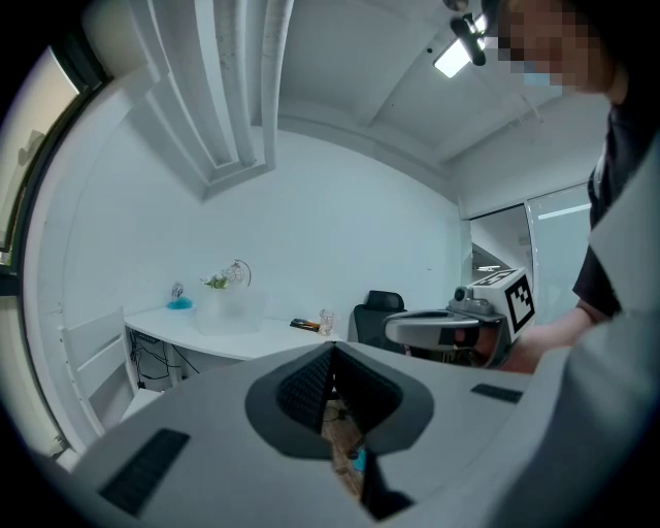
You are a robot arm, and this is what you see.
Depth of the basket seen at (x=229, y=309) from the viewer? Reply in plain English. -> Estimated at 0.776m.
Give me the direct distance from the point at (x=288, y=130) to the basket seen at (x=229, y=309). Reply in plain English. -> Roughly 1.750m.
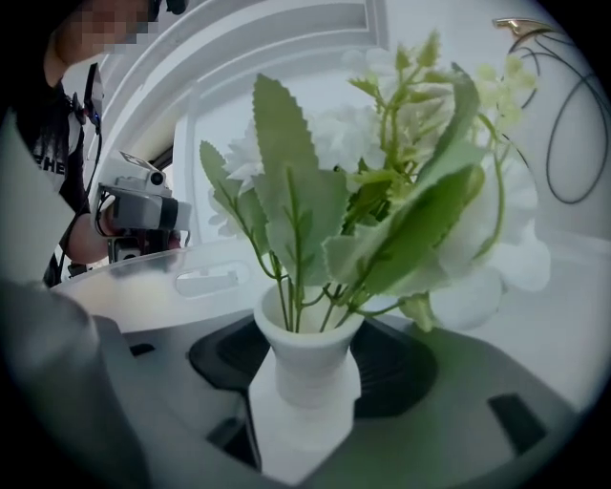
Depth of the point at (x=198, y=142) from the viewer? Reply in plain English. -> Estimated at 0.506m.
Give me the direct distance from the point at (x=207, y=133) to the point at (x=192, y=172). Reply in plain English. -> Roughly 0.197m.
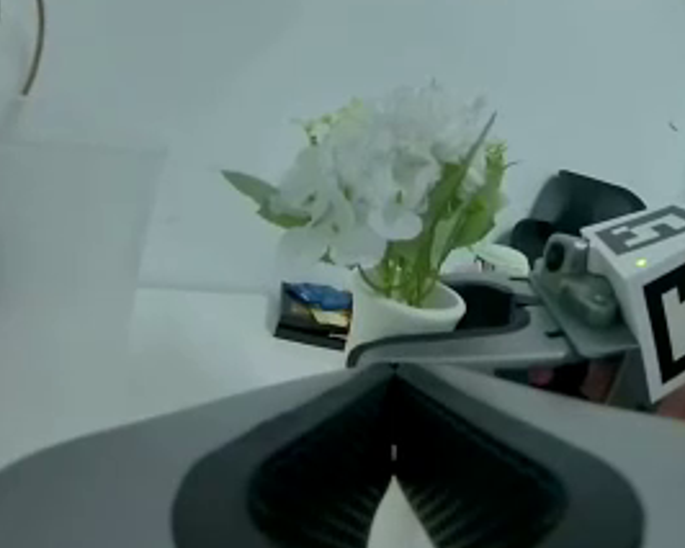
Depth of the point at (x=227, y=145) from the viewer? Reply in plain English. -> Estimated at 0.503m.
Give me the direct distance from the point at (x=454, y=333) to the point at (x=227, y=145). Reply in plain English. -> Roughly 0.433m.
